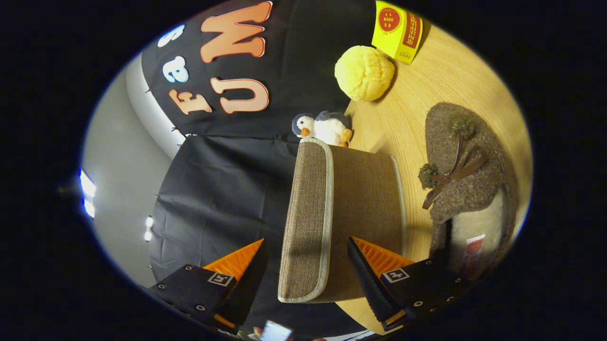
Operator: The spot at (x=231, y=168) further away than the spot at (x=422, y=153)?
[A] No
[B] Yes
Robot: [B] Yes
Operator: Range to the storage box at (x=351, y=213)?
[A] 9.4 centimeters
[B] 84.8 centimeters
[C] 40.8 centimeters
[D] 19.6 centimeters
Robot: [D] 19.6 centimeters
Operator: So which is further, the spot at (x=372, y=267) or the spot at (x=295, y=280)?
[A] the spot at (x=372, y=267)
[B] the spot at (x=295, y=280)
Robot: [B] the spot at (x=295, y=280)
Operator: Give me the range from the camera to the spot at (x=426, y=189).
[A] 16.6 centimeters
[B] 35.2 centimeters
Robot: [A] 16.6 centimeters
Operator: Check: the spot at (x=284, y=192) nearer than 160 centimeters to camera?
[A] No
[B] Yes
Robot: [B] Yes
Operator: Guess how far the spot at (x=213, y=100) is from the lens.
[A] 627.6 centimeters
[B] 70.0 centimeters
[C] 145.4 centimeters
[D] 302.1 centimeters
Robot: [B] 70.0 centimeters
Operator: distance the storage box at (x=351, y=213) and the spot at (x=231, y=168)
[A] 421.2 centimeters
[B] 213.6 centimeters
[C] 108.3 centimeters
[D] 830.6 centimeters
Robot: [C] 108.3 centimeters
